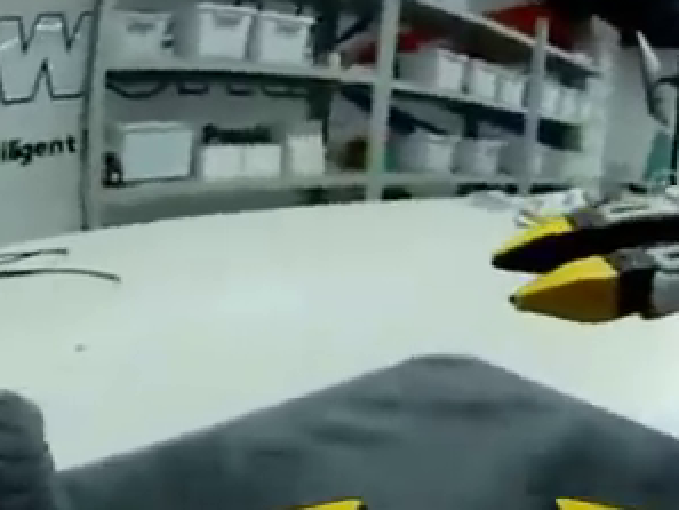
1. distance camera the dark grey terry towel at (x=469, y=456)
0.28 m
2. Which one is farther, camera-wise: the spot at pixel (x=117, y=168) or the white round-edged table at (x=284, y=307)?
The spot at pixel (x=117, y=168)
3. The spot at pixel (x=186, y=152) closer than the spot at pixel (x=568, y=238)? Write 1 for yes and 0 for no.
0
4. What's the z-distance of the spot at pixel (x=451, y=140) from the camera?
3.26 m
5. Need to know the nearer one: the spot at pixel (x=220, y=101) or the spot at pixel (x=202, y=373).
The spot at pixel (x=202, y=373)
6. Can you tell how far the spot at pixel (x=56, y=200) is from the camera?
2.33 m
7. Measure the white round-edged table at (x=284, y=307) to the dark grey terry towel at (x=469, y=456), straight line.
0.31 m
